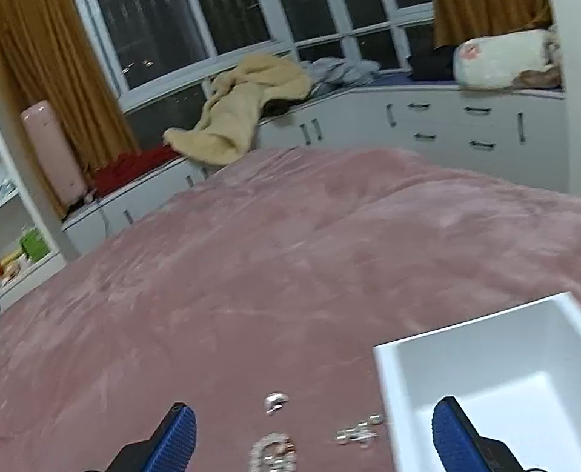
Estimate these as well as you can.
The spot at pixel (395, 112) sits 6 ft from the camera.
When the spot at pixel (57, 83) and the spot at pixel (299, 429) are compared by distance to the camera, the closer is the spot at pixel (299, 429).
In this image, the depth of the box seen at (546, 387) is roughly 1 ft.
Judging by eye, the spot at pixel (72, 294) is 3 ft from the camera.
The spot at pixel (464, 10) has a depth from the camera of 5 ft.
Measured from the camera, the spot at pixel (232, 189) is 4 ft away.
The distance between the camera and the spot at pixel (377, 38) comes out to 8 ft.
Taking depth into account, the spot at pixel (464, 10) and the box seen at (546, 387) are 7 ft apart.
